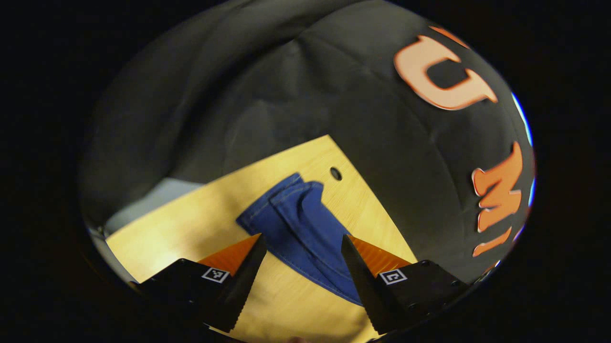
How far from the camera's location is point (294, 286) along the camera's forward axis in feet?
0.74

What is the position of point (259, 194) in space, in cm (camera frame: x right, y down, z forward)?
(-9.6, 4.8, 30.8)

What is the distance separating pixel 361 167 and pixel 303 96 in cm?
42.6

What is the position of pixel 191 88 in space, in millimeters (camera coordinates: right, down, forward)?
(-322, -275, 272)

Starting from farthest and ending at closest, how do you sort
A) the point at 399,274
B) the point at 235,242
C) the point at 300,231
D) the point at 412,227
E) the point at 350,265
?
the point at 412,227, the point at 300,231, the point at 235,242, the point at 350,265, the point at 399,274

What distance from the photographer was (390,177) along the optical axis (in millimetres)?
565

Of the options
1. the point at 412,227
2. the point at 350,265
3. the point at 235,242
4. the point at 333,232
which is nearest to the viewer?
the point at 350,265

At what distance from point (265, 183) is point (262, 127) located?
47.6 centimetres

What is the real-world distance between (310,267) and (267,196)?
204mm

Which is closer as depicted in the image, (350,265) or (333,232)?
(350,265)

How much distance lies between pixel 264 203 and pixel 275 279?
180 millimetres

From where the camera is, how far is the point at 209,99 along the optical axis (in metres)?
0.39

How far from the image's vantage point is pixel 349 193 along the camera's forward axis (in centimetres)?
54.6

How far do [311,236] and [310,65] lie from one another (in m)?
0.62

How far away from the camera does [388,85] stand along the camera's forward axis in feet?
1.22

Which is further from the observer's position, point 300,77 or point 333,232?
point 300,77

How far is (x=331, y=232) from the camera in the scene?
14.58 inches

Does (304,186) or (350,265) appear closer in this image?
(350,265)

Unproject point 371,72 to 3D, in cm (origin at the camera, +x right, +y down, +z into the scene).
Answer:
(22.4, -39.3, 37.2)

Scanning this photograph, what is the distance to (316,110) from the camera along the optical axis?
598 mm

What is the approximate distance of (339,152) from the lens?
657 millimetres

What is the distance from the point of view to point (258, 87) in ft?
1.63

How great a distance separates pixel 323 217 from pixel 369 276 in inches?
12.46
